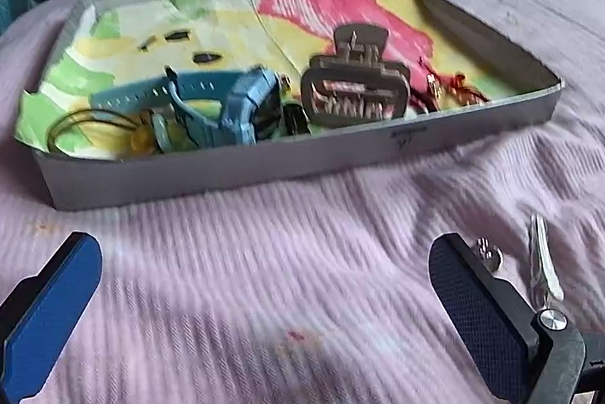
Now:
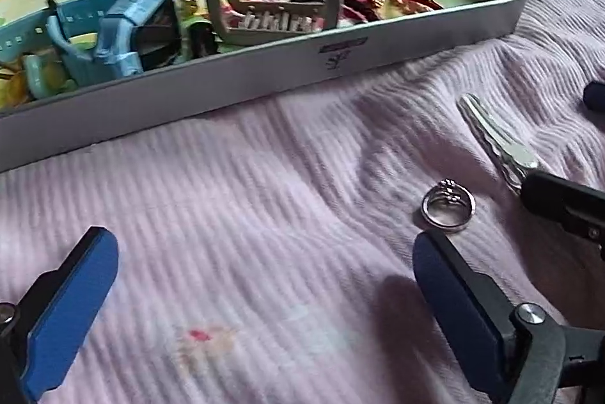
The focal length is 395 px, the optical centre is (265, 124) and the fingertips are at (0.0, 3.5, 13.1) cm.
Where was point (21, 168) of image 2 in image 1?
[141, 203]
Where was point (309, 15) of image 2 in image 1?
[380, 102]
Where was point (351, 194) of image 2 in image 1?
[406, 247]
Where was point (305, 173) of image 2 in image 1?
[371, 229]
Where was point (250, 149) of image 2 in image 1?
[330, 208]
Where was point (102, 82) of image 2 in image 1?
[225, 145]
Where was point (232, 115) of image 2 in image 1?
[317, 180]
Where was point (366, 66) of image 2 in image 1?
[424, 148]
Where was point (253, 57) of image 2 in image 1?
[339, 139]
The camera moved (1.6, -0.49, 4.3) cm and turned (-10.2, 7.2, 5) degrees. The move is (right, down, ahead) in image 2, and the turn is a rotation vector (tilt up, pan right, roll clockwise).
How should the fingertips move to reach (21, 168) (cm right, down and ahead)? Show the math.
In image 1: (141, 203)
Lens distortion: too large to triangulate
Depth by eye ≈ 13.0 cm
Right of the camera ≈ -9.4 cm
Down from the camera ≈ 1.7 cm
From the fingertips = (right, down, depth) − fingertips = (-9.4, 1.7, 13.0) − (0.0, 3.5, 13.1) = (-9.4, -1.8, -0.1) cm
Between the fingers? no
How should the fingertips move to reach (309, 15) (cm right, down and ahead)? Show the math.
In image 1: (380, 102)
Lens distortion: too large to triangulate
Depth by eye ≈ 19.7 cm
Right of the camera ≈ 2.2 cm
Down from the camera ≈ -5.6 cm
From the fingertips = (right, down, depth) − fingertips = (2.2, -5.6, 19.7) − (0.0, 3.5, 13.1) = (2.2, -9.1, 6.6) cm
Between the fingers? no
